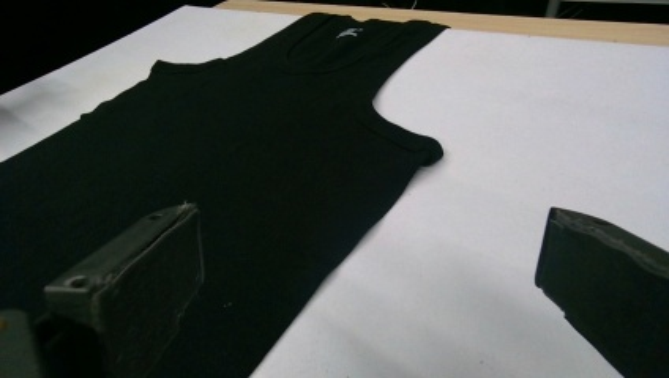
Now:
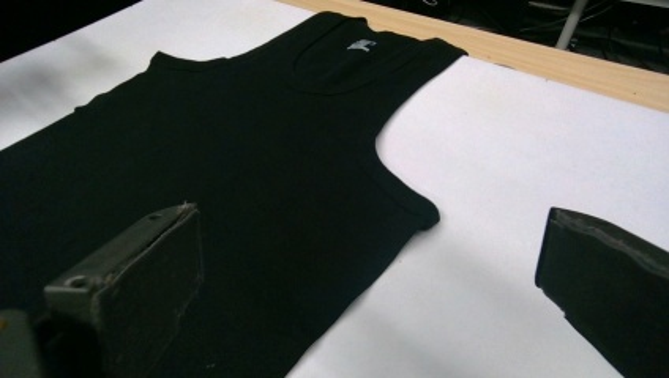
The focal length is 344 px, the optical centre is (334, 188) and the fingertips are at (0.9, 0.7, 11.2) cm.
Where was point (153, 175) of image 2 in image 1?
[159, 157]
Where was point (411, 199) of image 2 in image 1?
[413, 140]
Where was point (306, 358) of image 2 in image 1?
[324, 287]
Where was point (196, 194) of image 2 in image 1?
[201, 166]
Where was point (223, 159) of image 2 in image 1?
[225, 135]
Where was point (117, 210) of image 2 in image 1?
[125, 188]
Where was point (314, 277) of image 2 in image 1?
[326, 216]
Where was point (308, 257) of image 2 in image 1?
[317, 201]
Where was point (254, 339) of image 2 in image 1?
[270, 276]
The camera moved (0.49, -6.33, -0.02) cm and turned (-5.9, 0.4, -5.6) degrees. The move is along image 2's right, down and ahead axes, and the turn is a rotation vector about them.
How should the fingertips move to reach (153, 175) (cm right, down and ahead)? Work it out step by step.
Match in image 1: (159, 157)
Lens distortion: small
Without the rotation = (159, 157) rotated by (5.9, -0.4, 5.6) degrees = (159, 103)
Shift in y = 103 - 175 = -72 px
Pixels from centre = 103 - 188 = -85 px
Depth = (focal length × move down - pixels from centre × move ahead) / shift = (344 × (-6.33) - (-85) × (-0.02)) / (-72) = (-2177.52 - 1.7) / (-72) = -2179.22 / (-72) = 30.3 cm
Right of the camera = (x - centre x) × depth / focal length = (153 - 334) × 30.3 / 344 = -15.9 cm
Down from the camera = (y - centre y) × depth / focal length = (175 - 188) × 30.3 / 344 = -1.1 cm
From the fingertips = (right, down, depth) - fingertips = (-15.9, -1.1, 30.3) - (0.9, 0.7, 11.2) = (-16.8, -1.8, 19.1) cm
Would the fingertips close on that exact spot? no
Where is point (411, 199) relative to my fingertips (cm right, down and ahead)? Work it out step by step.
Match in image 1: (413, 140)
Lens distortion: small
Without the rotation = (413, 140) rotated by (5.9, -0.4, 5.6) degrees = (418, 111)
Shift in y = 111 - 199 = -88 px
Pixels from centre = 111 - 188 = -77 px
Depth = (focal length × move down - pixels from centre × move ahead) / shift = (344 × (-6.33) - (-77) × (-0.02)) / (-88) = (-2177.52 - 1.54) / (-88) = -2179.06 / (-88) = 24.8 cm
Right of the camera = (x - centre x) × depth / focal length = (411 - 334) × 24.8 / 344 = 5.6 cm
Down from the camera = (y - centre y) × depth / focal length = (199 - 188) × 24.8 / 344 = 0.8 cm
From the fingertips = (right, down, depth) - fingertips = (5.6, 0.8, 24.8) - (0.9, 0.7, 11.2) = (4.7, 0.1, 13.6) cm
Would the fingertips close on that exact spot? no
